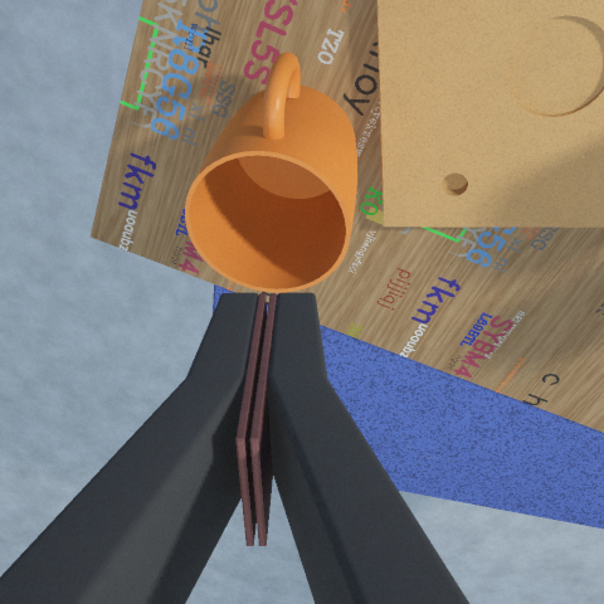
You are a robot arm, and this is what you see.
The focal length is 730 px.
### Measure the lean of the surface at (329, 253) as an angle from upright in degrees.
0

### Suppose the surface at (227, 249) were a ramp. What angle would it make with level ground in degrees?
90

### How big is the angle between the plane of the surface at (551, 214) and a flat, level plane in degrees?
0

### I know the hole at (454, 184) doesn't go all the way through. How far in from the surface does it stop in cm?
0.7

